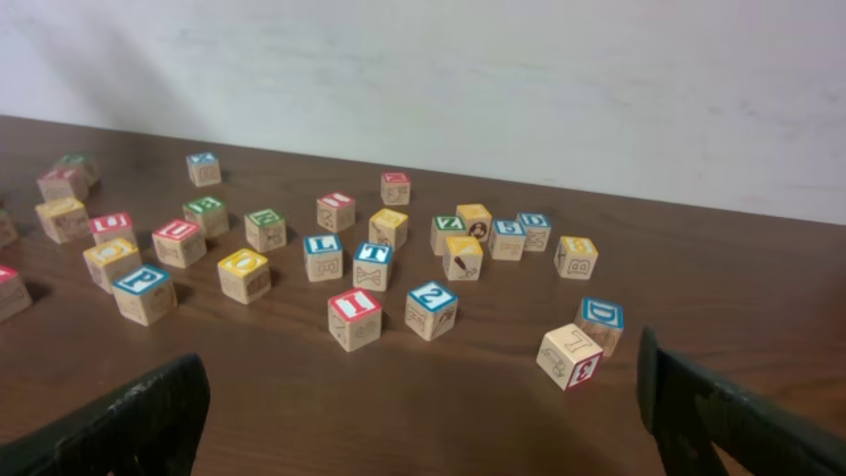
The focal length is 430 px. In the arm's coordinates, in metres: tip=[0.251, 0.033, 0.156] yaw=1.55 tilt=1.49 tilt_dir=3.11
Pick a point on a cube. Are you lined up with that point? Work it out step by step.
Cube: pixel (571, 352)
Going straight down, the gripper lands: below the image
Error right in the image ≈ 0.113 m
Error up in the image ≈ 0.154 m
Image right, in the arm's axes = (cos(yaw), sin(yaw)) = (cos(1.55), sin(1.55)) = (0.021, 1.000)
Image up, in the arm's axes = (-sin(yaw), cos(yaw)) = (-1.000, 0.021)
Move = error right · image right + error up · image up = 0.113 · (0.021, 1.000) + 0.154 · (-1.000, 0.021) = (-0.152, 0.116) m
New position = tip + move = (0.251, 0.033) + (-0.152, 0.116) = (0.099, 0.149) m
Distance to move = √((-0.152)² + 0.116²) = 0.191 m
Lined up (within 0.02 m)? 0.191 ≥ 0.02, so no
